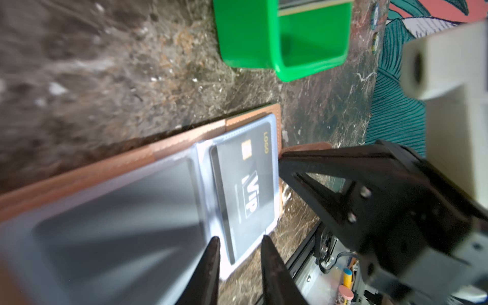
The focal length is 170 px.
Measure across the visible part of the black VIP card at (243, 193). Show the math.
True size ≈ 8.4 cm
Opposite edges: (240, 134), (246, 250)
Size in pixels = √((246 - 240)² + (250 - 134)²) = 116 px
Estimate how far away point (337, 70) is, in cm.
23.2
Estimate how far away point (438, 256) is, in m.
0.081
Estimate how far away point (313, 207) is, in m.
0.140
